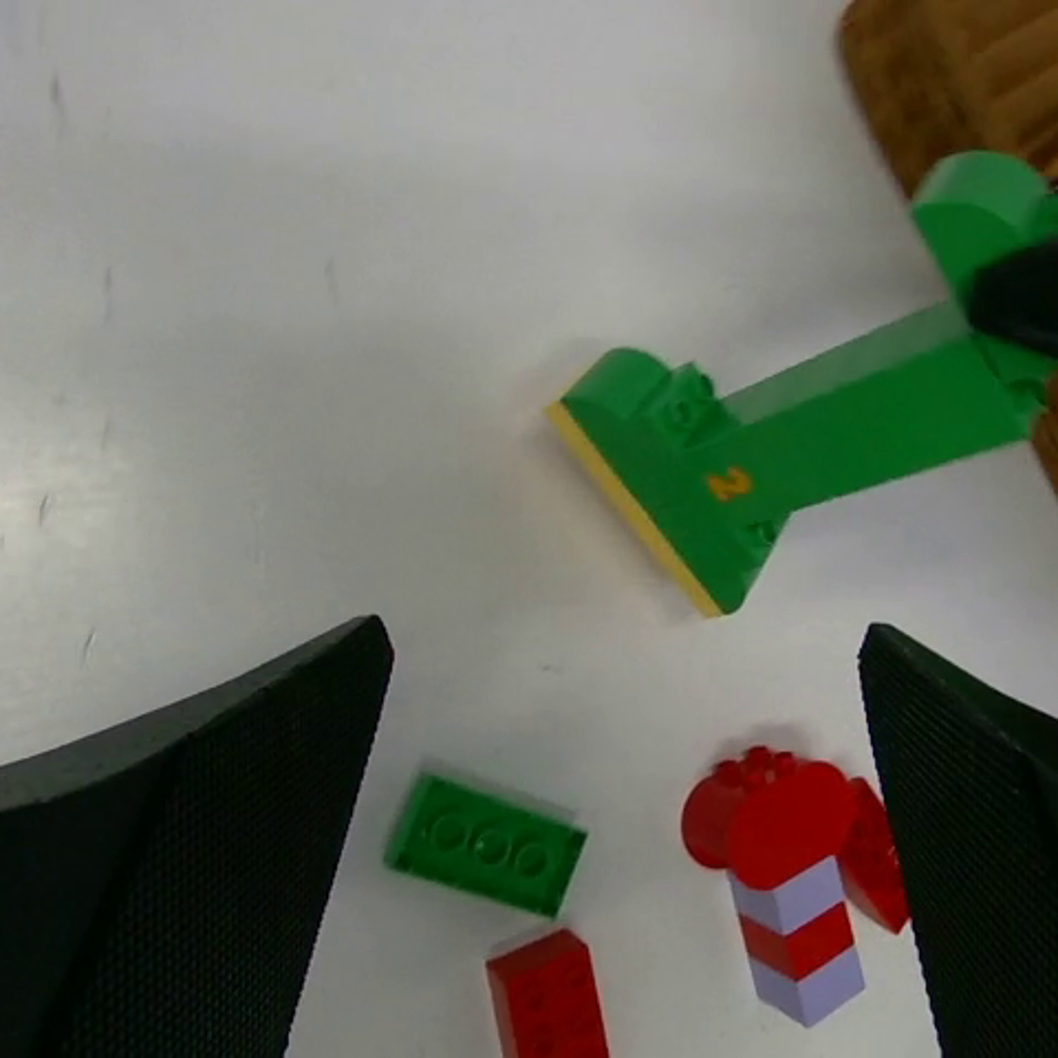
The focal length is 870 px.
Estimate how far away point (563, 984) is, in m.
0.284
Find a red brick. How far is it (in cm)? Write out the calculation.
Pixel: (547, 995)
Endpoints: (493, 1009), (597, 990)
Size in the image = sqrt((597 - 493)^2 + (1009 - 990)^2) = 106 px
Actual size: about 3.5 cm
Depth = focal length * actual size / size in the image = 870 * 3.5 / 106 = 28.7 cm
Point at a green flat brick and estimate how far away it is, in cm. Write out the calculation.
Pixel: (488, 840)
Endpoints: (469, 894), (501, 796)
Size in the image = sqrt((501 - 469)^2 + (894 - 796)^2) = 103 px
Actual size: about 3.3 cm
Depth = focal length * actual size / size in the image = 870 * 3.3 / 103 = 27.9 cm
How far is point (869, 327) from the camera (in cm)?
40.7
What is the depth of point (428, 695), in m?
0.288
